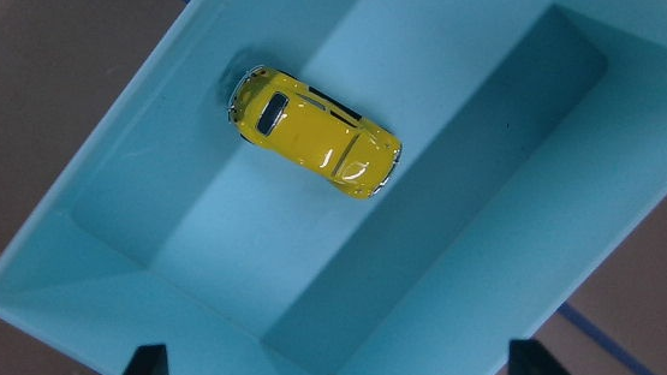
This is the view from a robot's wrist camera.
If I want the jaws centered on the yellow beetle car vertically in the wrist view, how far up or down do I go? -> up by 62 millimetres
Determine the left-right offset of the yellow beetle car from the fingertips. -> left by 20 millimetres
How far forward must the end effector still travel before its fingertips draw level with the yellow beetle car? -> 163 millimetres
